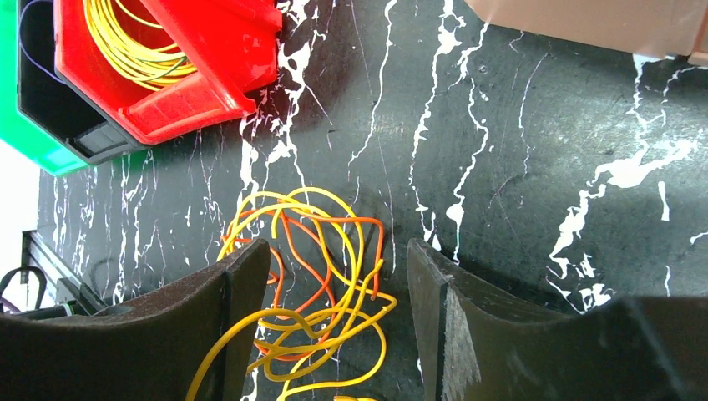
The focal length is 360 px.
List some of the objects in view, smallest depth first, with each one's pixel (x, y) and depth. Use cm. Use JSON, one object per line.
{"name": "yellow wire", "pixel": [346, 314], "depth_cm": 17.4}
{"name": "red plastic bin", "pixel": [231, 45], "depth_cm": 18.0}
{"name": "yellow wire", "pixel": [154, 69], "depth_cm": 21.4}
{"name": "black plastic bin", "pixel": [70, 117], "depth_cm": 30.8}

